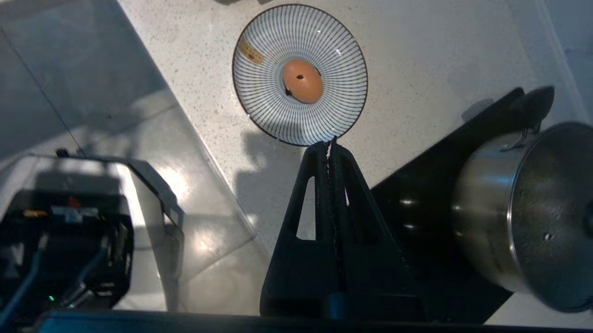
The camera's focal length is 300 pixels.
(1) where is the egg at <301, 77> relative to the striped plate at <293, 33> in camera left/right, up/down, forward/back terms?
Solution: 11 mm to the right; 69 mm down; 37 mm back
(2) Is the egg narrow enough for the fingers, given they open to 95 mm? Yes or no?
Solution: Yes
